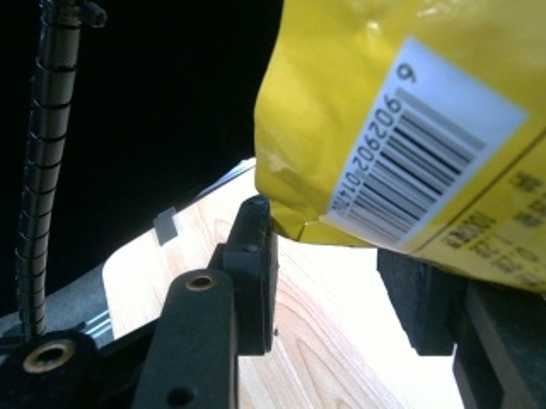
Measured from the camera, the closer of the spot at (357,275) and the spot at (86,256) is the spot at (357,275).
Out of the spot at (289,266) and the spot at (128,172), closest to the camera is the spot at (289,266).
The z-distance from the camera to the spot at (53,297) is 53.9 in.
